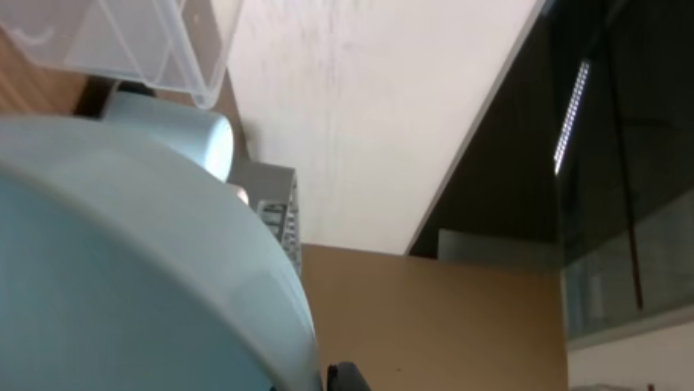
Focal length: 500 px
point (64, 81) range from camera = 29.4cm.
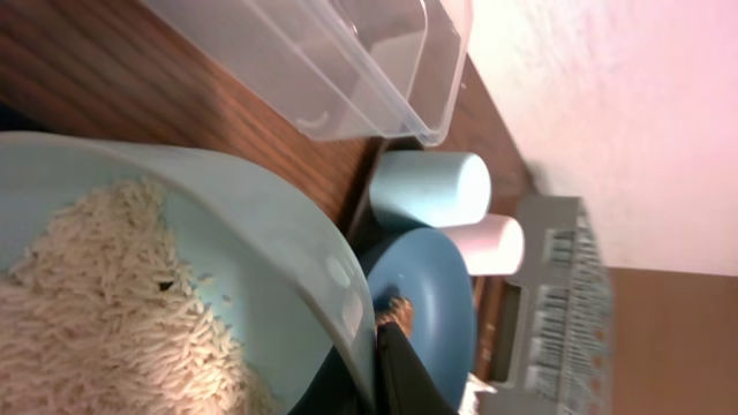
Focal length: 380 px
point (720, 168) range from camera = 57.0cm.
